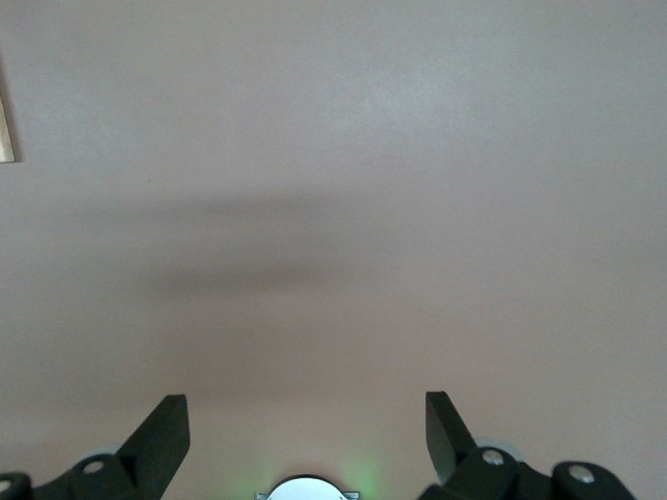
How far off is the spot at (511, 259) from whoever took this picture?
[1] 0.598 m
[2] 1.281 m
[3] 0.875 m
[4] 0.409 m
Answer:
1
I'm wondering how far the spot at (50, 352) is from the spot at (117, 69).
[1] 0.452 m
[2] 0.224 m
[3] 0.318 m
Answer:
1
Which one is less deep in the scene, the spot at (482, 40) or the spot at (50, 352)?
[1] the spot at (50, 352)
[2] the spot at (482, 40)
Answer:
2
what depth is the spot at (36, 72) at
[1] 0.531 m
[2] 0.807 m
Answer:
1
Is it the spot at (273, 181) or the spot at (140, 414) that's closer to the camera?
[1] the spot at (273, 181)
[2] the spot at (140, 414)
Answer:
1
